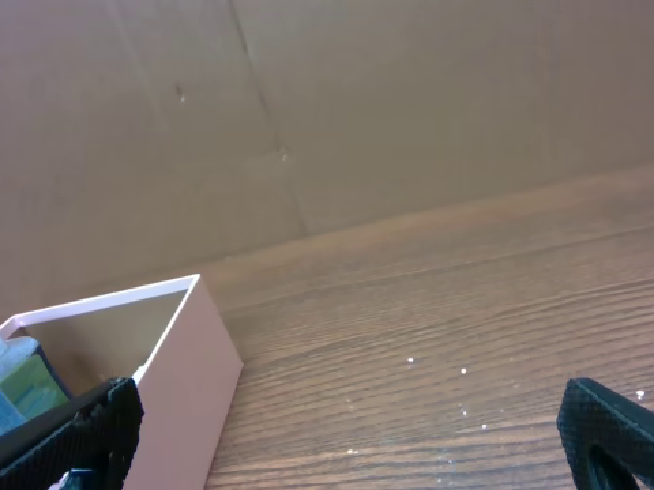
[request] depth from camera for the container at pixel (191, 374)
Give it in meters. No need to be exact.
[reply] Around 0.33 m
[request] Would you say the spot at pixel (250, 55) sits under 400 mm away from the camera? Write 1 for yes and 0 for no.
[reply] 0
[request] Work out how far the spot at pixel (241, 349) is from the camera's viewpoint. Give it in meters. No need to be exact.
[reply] Around 0.44 m
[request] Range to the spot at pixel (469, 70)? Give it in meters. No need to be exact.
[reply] Around 0.53 m
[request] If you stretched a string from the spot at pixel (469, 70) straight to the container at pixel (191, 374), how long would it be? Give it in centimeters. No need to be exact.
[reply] Around 46 cm
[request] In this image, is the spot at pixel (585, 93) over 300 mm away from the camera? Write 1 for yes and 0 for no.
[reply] 1
